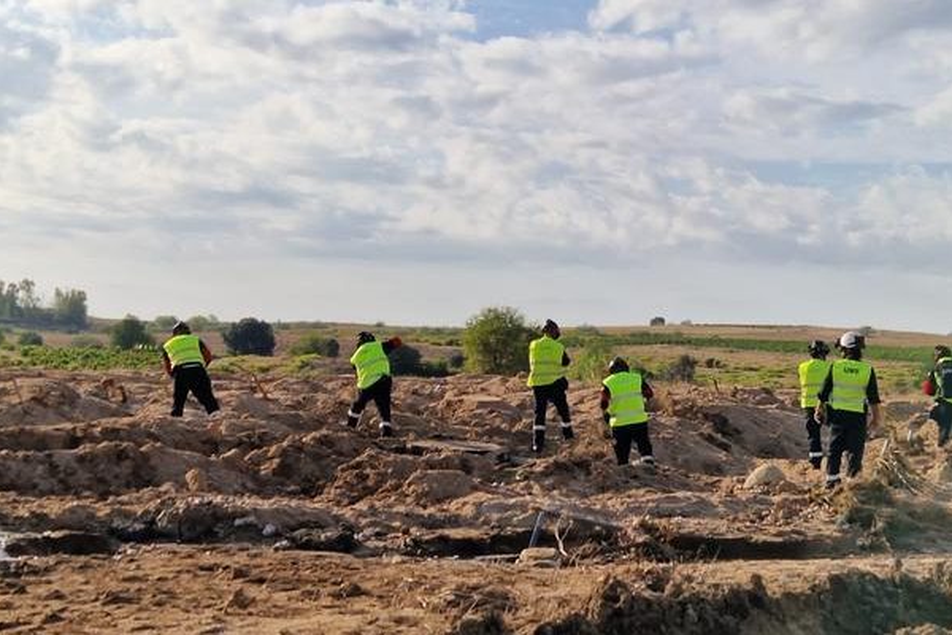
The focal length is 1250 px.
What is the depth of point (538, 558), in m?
10.30
